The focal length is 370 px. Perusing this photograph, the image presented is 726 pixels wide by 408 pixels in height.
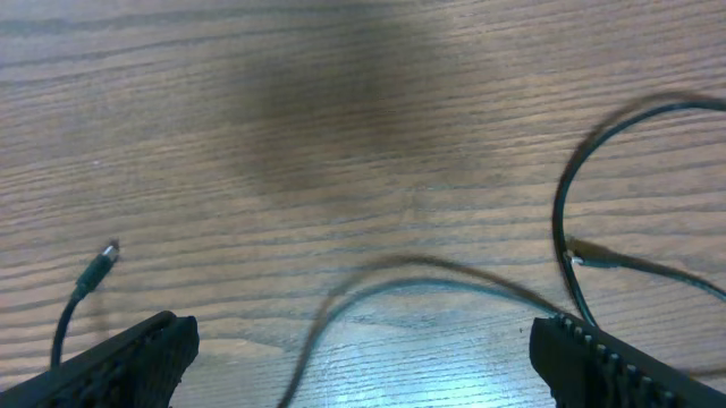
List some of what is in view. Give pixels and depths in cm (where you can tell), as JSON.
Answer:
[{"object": "plug", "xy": [106, 257], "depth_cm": 22.5}, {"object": "cable strand", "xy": [397, 278]}]

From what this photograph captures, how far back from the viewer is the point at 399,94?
224mm

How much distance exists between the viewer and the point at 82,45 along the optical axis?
0.767ft

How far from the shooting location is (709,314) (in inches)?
8.30

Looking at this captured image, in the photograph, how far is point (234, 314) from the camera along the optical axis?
0.725ft

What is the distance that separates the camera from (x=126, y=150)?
22.9cm

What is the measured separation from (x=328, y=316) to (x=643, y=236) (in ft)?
0.629

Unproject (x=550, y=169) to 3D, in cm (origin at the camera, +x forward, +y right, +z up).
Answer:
(21.8, 11.0, 2.1)

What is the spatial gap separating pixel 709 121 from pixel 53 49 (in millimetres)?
408

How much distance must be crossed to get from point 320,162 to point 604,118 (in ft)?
0.565

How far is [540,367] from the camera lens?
0.309 feet

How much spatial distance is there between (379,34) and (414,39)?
2.2 centimetres

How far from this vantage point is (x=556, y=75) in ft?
0.725

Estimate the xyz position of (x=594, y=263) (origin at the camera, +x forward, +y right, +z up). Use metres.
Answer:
(0.215, 0.134, -0.035)

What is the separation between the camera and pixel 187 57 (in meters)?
0.231
